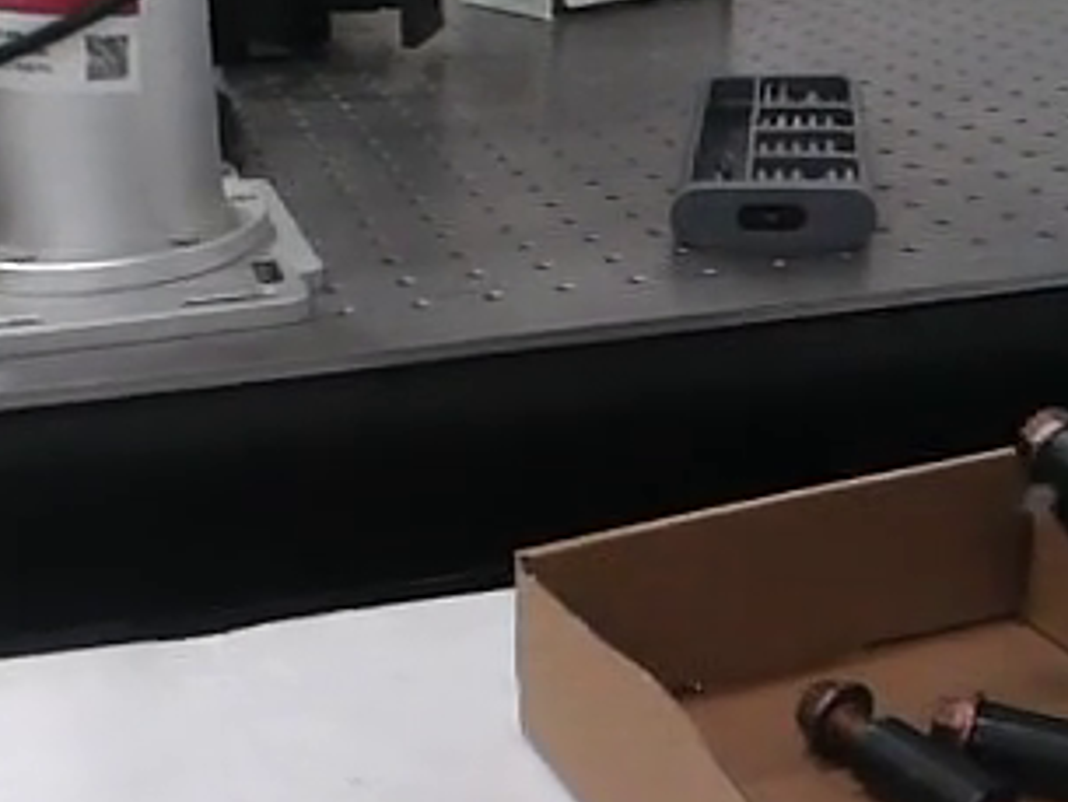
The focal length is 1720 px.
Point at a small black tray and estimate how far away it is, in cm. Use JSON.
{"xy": [782, 159], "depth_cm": 62.0}
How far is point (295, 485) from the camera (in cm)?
52.8
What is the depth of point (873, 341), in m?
0.550
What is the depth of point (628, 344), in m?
0.533
